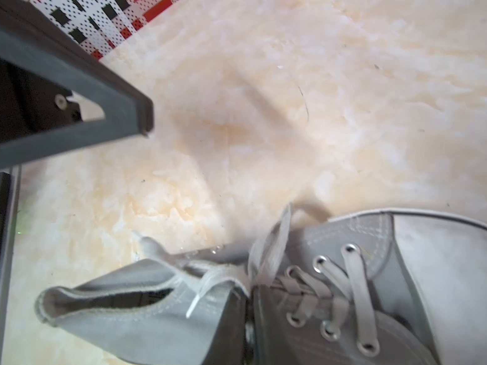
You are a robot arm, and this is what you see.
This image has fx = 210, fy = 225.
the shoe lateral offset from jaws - 7 centimetres right
